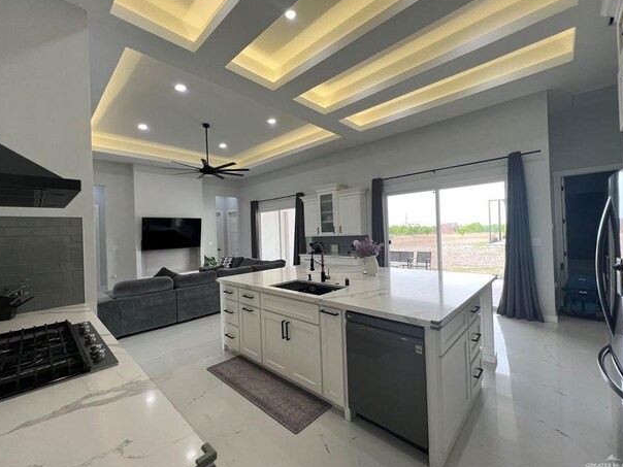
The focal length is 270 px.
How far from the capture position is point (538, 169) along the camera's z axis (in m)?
3.61

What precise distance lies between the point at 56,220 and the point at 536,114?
5237 mm

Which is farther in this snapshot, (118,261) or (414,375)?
(118,261)

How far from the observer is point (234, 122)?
15.3 ft

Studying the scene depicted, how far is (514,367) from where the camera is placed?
2.58 m

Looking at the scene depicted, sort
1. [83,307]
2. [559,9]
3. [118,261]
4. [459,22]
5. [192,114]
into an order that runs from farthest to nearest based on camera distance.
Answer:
[118,261], [192,114], [459,22], [559,9], [83,307]

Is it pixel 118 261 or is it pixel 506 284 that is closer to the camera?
pixel 506 284

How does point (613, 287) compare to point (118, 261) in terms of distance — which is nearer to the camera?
point (613, 287)

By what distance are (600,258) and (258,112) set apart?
431 centimetres

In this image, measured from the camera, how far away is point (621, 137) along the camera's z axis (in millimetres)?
3638

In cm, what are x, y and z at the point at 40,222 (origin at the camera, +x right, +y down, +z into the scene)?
(-176, -7, 177)

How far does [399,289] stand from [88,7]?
322cm

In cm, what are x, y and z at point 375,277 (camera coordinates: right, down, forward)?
(65, 45, 273)

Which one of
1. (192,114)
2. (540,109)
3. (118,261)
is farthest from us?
(118,261)

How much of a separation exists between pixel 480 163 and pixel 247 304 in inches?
152

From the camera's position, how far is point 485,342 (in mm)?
2632

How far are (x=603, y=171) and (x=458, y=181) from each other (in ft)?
6.21

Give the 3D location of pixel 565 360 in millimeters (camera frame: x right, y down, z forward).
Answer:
(2510, 1252, 2645)

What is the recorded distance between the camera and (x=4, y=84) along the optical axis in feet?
5.64

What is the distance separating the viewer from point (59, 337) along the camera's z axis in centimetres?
123

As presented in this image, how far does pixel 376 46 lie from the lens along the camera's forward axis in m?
2.54

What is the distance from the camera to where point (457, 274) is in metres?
2.69

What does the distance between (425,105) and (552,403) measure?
3576mm
